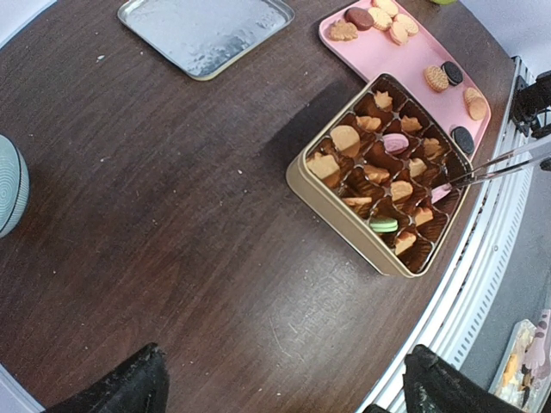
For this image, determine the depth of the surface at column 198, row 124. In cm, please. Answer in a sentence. The depth is 29.8cm.
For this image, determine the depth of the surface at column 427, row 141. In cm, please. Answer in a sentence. The depth is 31.6cm.
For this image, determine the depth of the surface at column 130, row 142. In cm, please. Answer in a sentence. The depth is 27.6cm.
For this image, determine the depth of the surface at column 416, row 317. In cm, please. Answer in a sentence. The depth is 33.4cm.
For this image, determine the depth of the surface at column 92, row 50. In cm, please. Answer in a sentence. The depth is 27.4cm.
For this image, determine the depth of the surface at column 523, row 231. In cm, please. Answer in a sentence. The depth is 42.1cm.
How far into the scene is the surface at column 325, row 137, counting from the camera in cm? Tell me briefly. 28.2cm.
